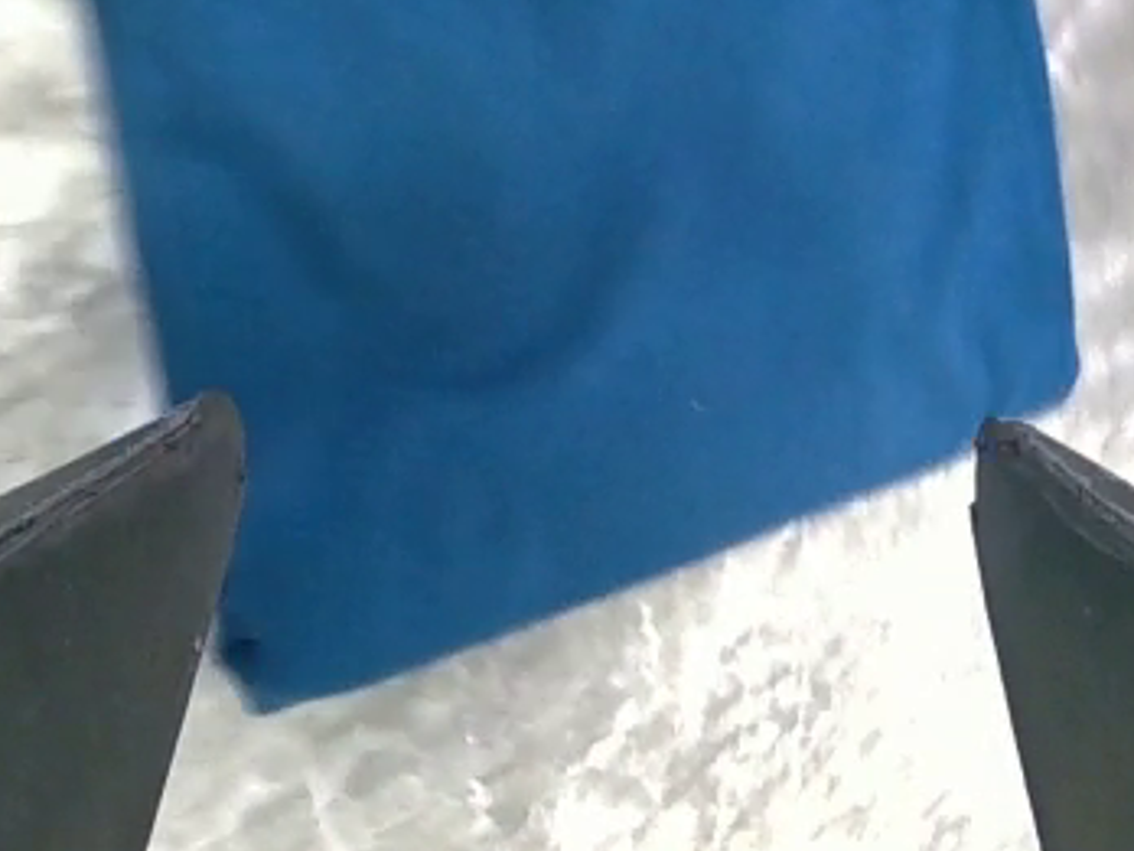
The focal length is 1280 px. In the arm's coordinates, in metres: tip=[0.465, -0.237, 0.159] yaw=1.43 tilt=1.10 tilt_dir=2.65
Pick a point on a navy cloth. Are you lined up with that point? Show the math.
Navy cloth: at (597, 207)
Where the gripper would land if lowered vertically: (266, 432)
Error right in the image ≈ 0.075 m
Error up in the image ≈ 0.054 m
Image right, in the arm's axes = (cos(yaw), sin(yaw)) = (cos(1.43), sin(1.43)) = (0.140, 0.990)
Image up, in the arm's axes = (-sin(yaw), cos(yaw)) = (-0.990, 0.140)
Move = error right × image right + error up × image up = 0.075 × (0.140, 0.990) + 0.054 × (-0.990, 0.140) = (-0.043, 0.082) m
Goal = tip + move = (0.465, -0.237) + (-0.043, 0.082) = (0.422, -0.155) m
Length of the move = √((-0.043)² + 0.082²) = 0.093 m
Lined up (within 0.02 m)? 0.093 ≥ 0.02, so no
